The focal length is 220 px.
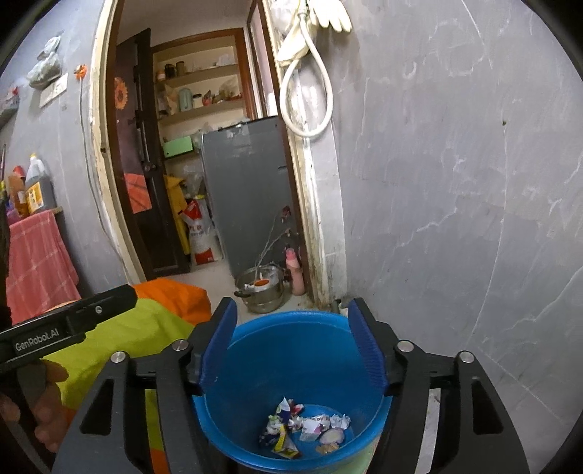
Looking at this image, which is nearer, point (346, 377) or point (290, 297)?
point (346, 377)

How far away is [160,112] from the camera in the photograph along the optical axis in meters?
1.473

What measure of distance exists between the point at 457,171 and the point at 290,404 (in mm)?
588

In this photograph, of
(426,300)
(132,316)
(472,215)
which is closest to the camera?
(132,316)

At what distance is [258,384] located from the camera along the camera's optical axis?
0.365 metres

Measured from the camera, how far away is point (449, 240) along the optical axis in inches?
15.09

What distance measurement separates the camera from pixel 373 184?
1.980ft

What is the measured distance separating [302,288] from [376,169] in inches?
27.08

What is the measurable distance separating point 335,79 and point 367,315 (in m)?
0.755

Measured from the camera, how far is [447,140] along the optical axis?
0.317m

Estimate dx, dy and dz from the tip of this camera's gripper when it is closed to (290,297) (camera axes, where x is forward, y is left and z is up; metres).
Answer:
(0.958, -0.006, -0.232)

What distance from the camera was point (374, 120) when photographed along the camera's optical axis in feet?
1.649

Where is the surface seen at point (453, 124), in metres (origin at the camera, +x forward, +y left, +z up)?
(0.287, -0.303, 0.218)

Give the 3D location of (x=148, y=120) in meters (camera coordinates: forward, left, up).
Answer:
(1.184, 1.001, 0.874)

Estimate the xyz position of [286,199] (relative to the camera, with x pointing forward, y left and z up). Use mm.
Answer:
(1168, 15, 228)

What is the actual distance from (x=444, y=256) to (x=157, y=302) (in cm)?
55.8

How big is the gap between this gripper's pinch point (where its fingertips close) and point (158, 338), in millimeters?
216

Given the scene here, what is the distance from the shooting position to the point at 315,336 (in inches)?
14.18

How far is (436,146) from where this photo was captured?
0.348 meters

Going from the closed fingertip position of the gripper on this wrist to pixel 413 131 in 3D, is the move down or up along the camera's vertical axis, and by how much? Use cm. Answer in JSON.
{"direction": "up", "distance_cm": 28.3}

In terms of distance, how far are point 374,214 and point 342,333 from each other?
1.397 feet

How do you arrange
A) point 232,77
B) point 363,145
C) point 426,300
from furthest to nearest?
point 232,77, point 363,145, point 426,300

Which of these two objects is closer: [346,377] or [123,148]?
[346,377]

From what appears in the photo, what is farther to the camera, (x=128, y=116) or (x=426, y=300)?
(x=128, y=116)

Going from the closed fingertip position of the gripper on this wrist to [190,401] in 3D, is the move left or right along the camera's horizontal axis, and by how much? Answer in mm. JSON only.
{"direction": "left", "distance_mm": 33}

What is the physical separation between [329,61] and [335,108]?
0.179 meters

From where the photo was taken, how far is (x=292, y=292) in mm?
1101
